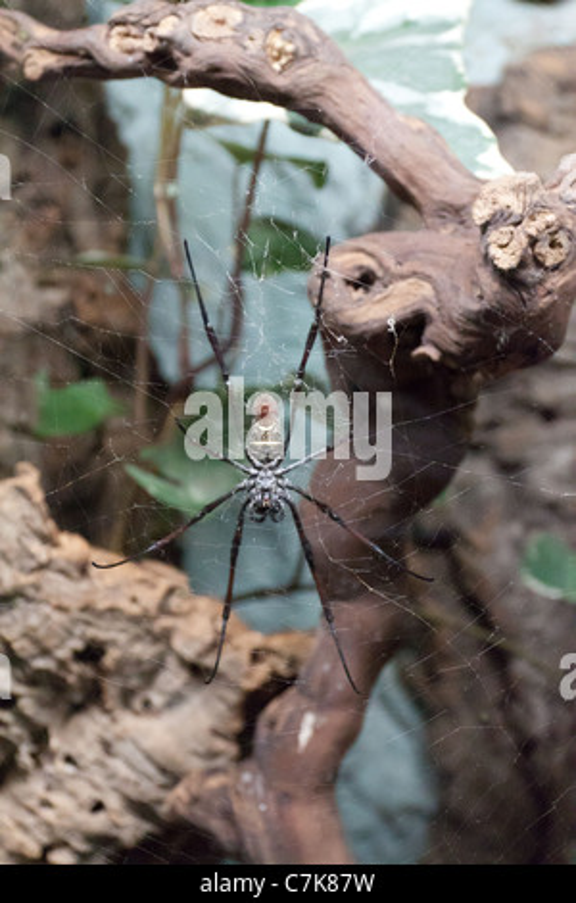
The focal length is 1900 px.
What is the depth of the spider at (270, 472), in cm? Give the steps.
Opposite edges: (328, 235), (331, 634)
Physical span ≈ 10.1 cm
Apparent span = sqrt((331 - 328)^2 + (634 - 235)^2) = 399 px
Distance from the camera = focal length * physical span / apparent span = 1900 * 10.1 / 399 = 48.1 cm
